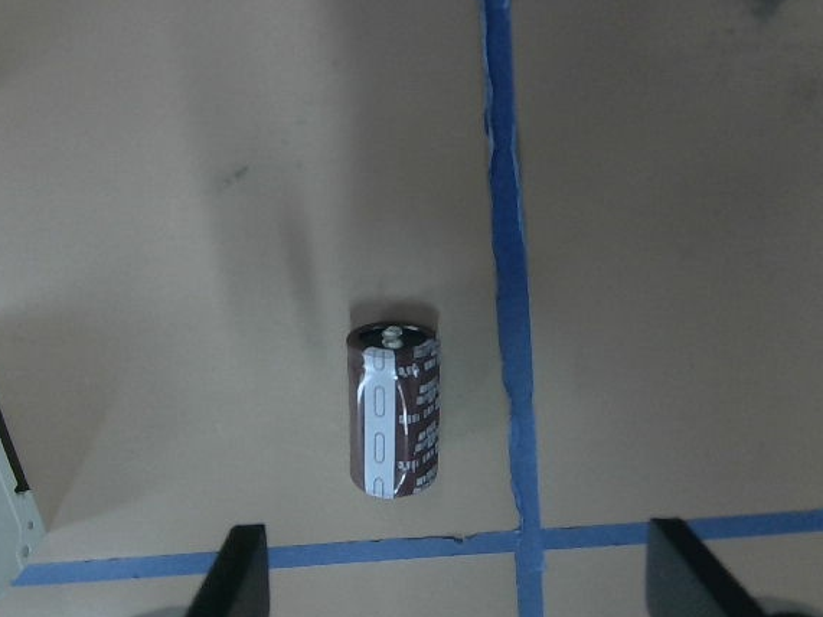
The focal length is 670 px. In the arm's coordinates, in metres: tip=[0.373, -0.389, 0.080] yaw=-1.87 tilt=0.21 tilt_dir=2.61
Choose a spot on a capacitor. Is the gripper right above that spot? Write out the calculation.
Capacitor: pixel (397, 410)
Going straight down, the gripper lands at: (445, 396)
Offset right in the image ≈ -0.016 m
Offset up in the image ≈ 0.010 m, ignoring height (the point only appears below the landing spot because of the viewpoint)
Image right, in the arm's axes = (cos(yaw), sin(yaw)) = (cos(-1.87), sin(-1.87)) = (-0.295, -0.956)
Image up, in the arm's axes = (-sin(yaw), cos(yaw)) = (0.956, -0.295)
Move = offset right × image right + offset up × image up = -0.016 × (-0.295, -0.956) + 0.010 × (0.956, -0.295) = (0.014, 0.012) m
Goal = tip + move = (0.373, -0.389) + (0.014, 0.012) = (0.387, -0.377) m
Distance to move = √(0.014² + 0.012²) = 0.018 m
Lined up (within 0.02 m)? 0.018 < 0.02, so yes
